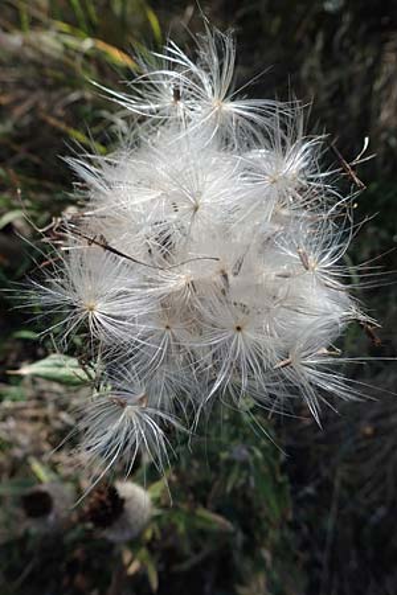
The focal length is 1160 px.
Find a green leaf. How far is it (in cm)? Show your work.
Pixel: (57, 370)
Edge pixels: (9, 372), (89, 374)
Apparent size = √((89 - 9)² + (374 - 372)²) = 80 px
Real size ≈ 2.0 cm
Depth = focal length × real size / apparent size = 1160 × 2.0 / 80 = 29.0 cm
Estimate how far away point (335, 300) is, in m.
0.272
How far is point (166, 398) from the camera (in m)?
0.269
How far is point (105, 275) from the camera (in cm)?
26.8
